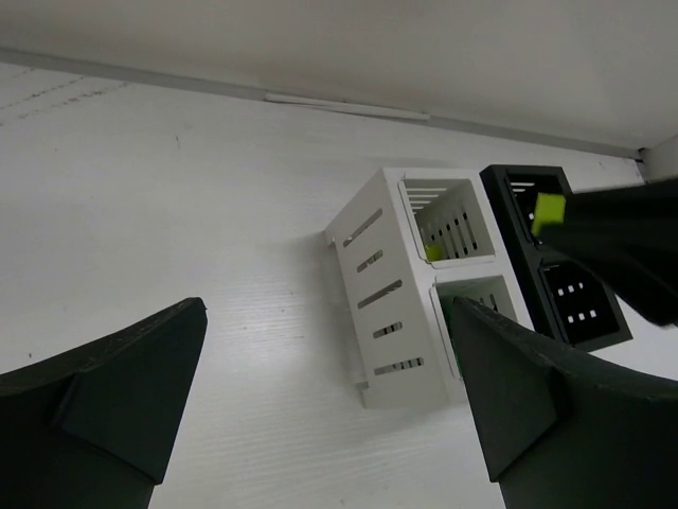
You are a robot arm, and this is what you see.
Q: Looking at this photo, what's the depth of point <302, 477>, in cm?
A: Roughly 35.3 centimeters
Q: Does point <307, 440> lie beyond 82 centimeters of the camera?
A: No
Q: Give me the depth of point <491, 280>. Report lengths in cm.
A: Roughly 36.7 centimeters
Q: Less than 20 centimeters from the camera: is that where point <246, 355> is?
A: No
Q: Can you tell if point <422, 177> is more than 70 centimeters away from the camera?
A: No
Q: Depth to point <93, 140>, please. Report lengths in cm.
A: Roughly 38.2 centimeters
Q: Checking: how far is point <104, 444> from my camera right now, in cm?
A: Roughly 8.9 centimeters
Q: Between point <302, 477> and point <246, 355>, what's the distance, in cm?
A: Roughly 11.5 centimeters
